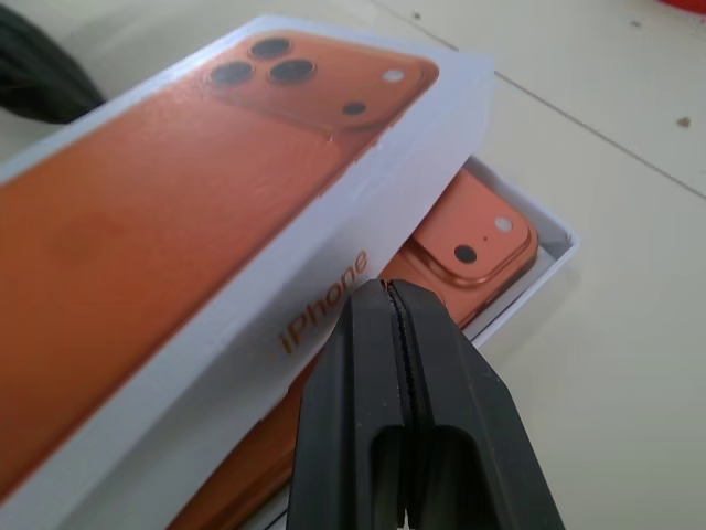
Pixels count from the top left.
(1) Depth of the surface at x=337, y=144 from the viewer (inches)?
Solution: 4.1 in
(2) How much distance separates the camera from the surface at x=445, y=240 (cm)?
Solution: 13.2 cm
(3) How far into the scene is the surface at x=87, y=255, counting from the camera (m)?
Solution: 0.091 m
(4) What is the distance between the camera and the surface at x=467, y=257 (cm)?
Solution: 13.0 cm
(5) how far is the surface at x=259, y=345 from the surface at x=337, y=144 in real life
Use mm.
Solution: 52 mm
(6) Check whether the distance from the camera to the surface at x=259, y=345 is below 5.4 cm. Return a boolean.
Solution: false
